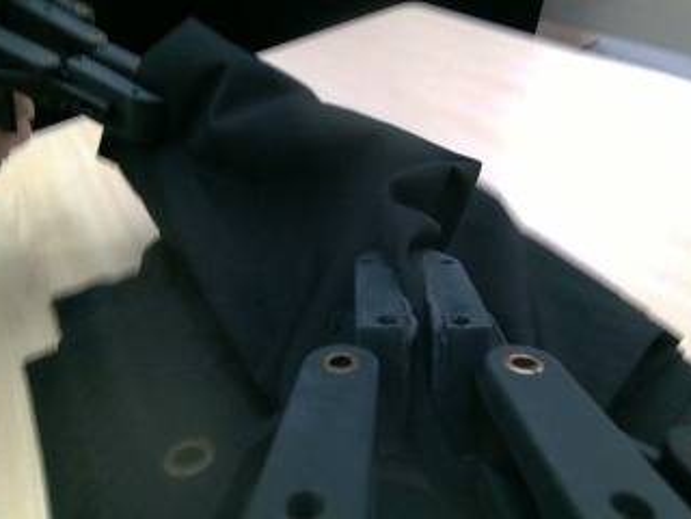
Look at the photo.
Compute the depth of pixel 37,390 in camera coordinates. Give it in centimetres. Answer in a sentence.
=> Pixel 37,390 appears at a camera distance of 25.0 centimetres.
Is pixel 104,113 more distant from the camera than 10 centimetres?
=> yes
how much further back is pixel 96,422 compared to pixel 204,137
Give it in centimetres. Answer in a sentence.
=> The distance from the camera to pixel 96,422 exceeds that to pixel 204,137 by 3.9 centimetres.
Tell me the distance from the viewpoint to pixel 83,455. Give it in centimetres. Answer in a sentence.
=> In camera coordinates, pixel 83,455 has a depth of 21.7 centimetres.
